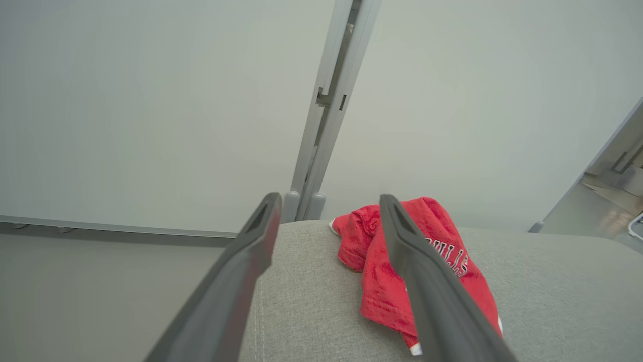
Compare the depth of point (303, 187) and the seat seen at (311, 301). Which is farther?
point (303, 187)
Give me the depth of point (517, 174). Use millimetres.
780 mm from the camera.
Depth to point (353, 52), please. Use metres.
About 0.510 m.
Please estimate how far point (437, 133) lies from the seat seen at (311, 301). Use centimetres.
About 55.7 cm, straight-line.
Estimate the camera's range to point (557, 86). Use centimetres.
I'd estimate 63.9 cm.
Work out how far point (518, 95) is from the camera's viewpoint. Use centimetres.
Roughly 63.1 cm.
